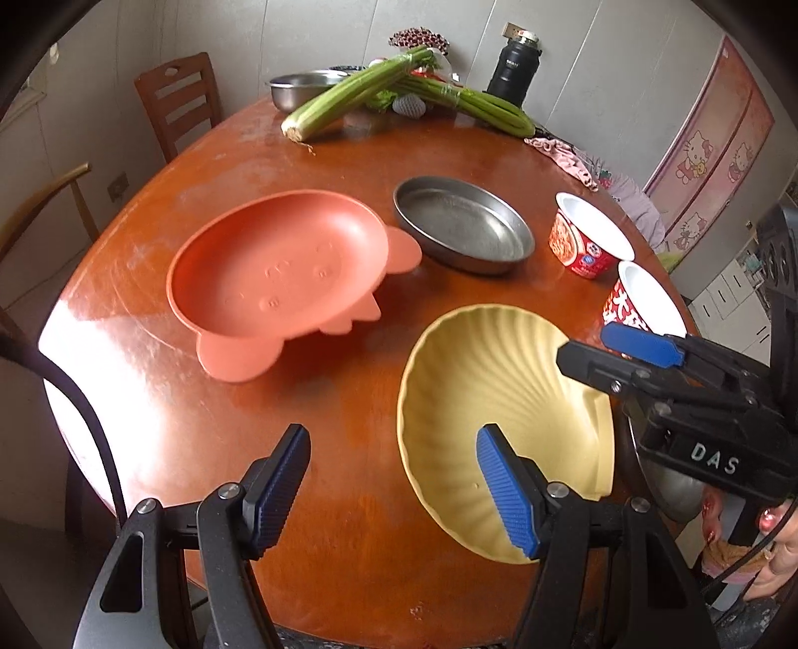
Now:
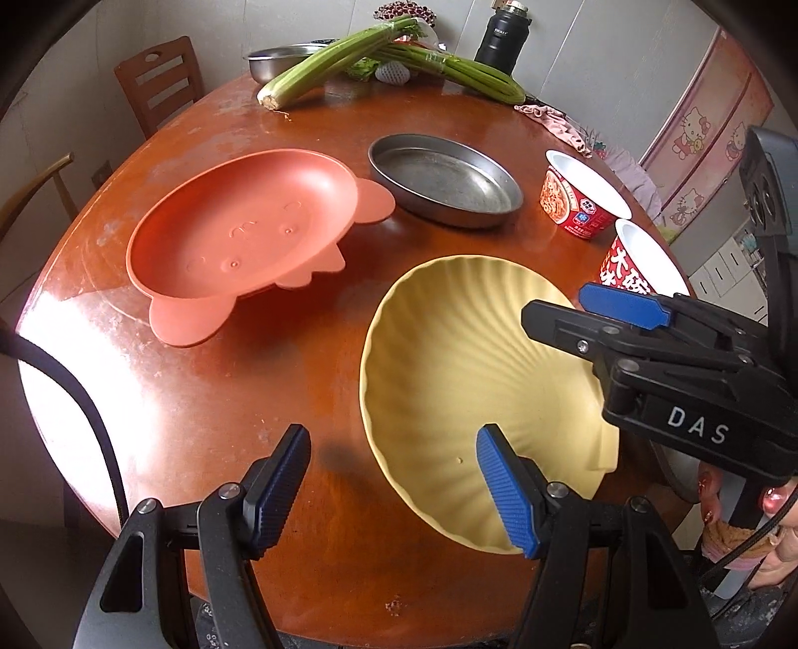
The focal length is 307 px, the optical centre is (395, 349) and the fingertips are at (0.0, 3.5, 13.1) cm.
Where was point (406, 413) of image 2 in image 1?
[433, 447]
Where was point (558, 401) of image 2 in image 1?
[560, 435]
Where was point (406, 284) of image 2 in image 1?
[433, 333]
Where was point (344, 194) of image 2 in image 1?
[374, 242]
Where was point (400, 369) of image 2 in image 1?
[428, 408]
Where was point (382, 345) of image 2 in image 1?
[414, 387]
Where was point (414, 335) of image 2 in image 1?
[438, 376]
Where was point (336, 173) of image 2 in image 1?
[365, 219]
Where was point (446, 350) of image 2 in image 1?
[465, 390]
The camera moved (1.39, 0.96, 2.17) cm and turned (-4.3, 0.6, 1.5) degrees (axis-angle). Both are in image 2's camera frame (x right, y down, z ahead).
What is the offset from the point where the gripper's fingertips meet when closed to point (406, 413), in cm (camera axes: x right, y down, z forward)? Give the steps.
In image 1: (433, 447)
Lens distortion: too large to triangulate
Depth ≈ 13.5 cm
Right of the camera = (x - centre x) · depth / focal length = (406 - 395) · 13.5 / 307 = 0.5 cm
Down from the camera = (y - centre y) · depth / focal length = (413 - 349) · 13.5 / 307 = 2.8 cm
Offset = (right, down, depth) - fingertips = (0.5, 2.8, 13.5) - (0.0, 3.5, 13.1) = (0.5, -0.7, 0.4) cm
Between the fingers? maybe
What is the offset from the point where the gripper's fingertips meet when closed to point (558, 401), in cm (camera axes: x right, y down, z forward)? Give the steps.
In image 1: (560, 435)
Lens distortion: too large to triangulate
Depth ≈ 15.9 cm
Right of the camera ≈ 9.5 cm
Down from the camera ≈ 3.0 cm
Offset = (right, down, depth) - fingertips = (9.5, 3.0, 15.9) - (0.0, 3.5, 13.1) = (9.5, -0.5, 2.8) cm
Between the fingers? no
